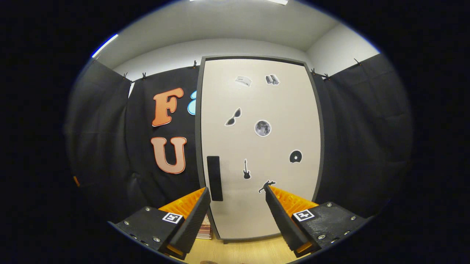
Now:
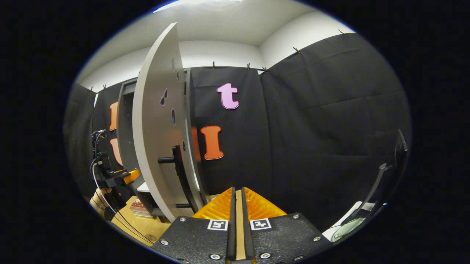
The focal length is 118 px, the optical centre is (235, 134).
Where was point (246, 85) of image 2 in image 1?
[317, 91]
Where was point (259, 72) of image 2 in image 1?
[322, 79]
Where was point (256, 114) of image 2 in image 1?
[328, 120]
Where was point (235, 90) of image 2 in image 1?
hidden
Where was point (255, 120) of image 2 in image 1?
[327, 127]
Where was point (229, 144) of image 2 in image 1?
hidden
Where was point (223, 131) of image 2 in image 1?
hidden
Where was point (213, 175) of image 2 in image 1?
hidden
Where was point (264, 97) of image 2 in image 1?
[332, 104]
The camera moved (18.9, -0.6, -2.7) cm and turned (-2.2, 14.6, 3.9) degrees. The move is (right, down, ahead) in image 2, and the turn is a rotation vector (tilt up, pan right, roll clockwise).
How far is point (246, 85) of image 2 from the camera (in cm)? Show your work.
In image 1: (317, 91)
Lens distortion: too large to triangulate
Depth ≈ 49.0 cm
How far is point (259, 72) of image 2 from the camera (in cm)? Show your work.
In image 1: (322, 79)
Lens distortion: too large to triangulate
Depth ≈ 53.3 cm
